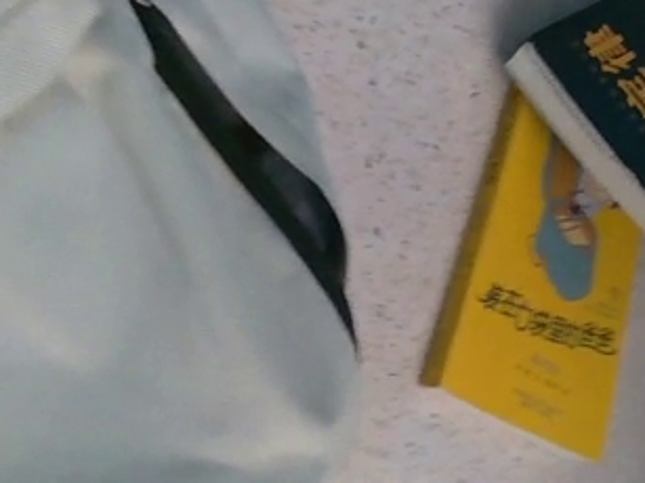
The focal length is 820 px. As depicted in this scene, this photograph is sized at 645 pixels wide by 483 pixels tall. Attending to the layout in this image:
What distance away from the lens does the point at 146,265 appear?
23.9 centimetres

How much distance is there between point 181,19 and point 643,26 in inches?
11.34

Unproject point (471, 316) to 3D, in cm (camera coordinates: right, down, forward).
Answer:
(7.5, 3.7, 40.4)

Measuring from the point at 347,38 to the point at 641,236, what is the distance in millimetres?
255

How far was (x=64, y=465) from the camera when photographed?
0.224 meters

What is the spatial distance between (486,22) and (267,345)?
0.254 m

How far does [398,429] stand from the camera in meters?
0.389

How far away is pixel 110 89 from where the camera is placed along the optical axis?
24.8cm

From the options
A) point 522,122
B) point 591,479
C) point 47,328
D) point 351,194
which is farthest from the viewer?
point 591,479

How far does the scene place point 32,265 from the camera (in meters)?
0.232

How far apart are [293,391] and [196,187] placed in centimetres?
6.9

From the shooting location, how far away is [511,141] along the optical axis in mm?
431

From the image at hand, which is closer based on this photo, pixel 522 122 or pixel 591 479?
pixel 522 122

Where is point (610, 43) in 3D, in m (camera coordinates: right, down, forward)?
(0.156, -0.108, 0.433)

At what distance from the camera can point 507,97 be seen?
0.445 meters

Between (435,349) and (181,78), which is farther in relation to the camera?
(435,349)

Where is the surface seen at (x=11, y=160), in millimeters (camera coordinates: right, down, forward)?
(-83, -21, 235)

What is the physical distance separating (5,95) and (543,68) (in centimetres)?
27.7

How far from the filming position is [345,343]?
279mm

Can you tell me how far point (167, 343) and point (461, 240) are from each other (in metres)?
0.217

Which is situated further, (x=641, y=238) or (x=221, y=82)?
(x=641, y=238)

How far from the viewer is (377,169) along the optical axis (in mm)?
382

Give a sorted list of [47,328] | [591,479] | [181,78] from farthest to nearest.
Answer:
[591,479], [181,78], [47,328]
